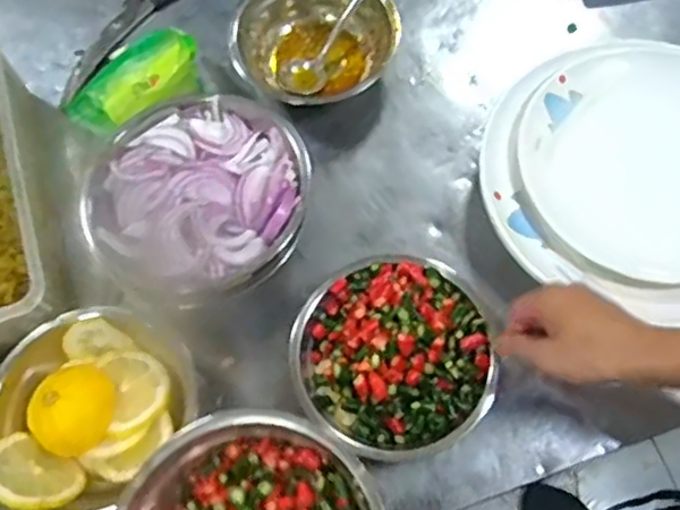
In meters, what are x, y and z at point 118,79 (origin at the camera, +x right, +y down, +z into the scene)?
(-0.199, -0.160, 0.659)

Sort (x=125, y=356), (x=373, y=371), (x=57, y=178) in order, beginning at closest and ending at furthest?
(x=373, y=371) < (x=125, y=356) < (x=57, y=178)

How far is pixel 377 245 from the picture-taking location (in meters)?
0.664

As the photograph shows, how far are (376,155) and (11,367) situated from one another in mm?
370

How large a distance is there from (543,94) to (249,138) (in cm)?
28.0

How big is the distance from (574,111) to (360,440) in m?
0.365

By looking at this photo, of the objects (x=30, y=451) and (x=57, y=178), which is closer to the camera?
(x=30, y=451)

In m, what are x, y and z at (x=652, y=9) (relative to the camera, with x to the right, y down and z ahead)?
(0.335, -0.263, 0.733)

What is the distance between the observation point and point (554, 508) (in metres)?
1.296

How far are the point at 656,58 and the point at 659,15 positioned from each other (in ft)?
0.377

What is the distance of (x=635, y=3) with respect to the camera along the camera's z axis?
2.407ft

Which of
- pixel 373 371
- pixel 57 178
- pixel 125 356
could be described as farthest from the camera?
pixel 57 178

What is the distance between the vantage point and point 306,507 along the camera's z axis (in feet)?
1.696

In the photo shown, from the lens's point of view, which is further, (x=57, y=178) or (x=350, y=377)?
(x=57, y=178)

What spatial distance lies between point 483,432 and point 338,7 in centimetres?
44.2

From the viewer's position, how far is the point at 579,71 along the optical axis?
67.0cm

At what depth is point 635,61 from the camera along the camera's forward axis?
659 mm

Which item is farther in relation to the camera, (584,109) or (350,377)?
(584,109)

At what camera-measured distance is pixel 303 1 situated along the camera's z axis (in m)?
0.694

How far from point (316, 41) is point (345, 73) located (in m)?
0.053

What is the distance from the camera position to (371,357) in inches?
22.36

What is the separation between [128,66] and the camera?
2.184 ft

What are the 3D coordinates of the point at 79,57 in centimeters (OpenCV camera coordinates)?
(-26.9, -20.7, 75.9)
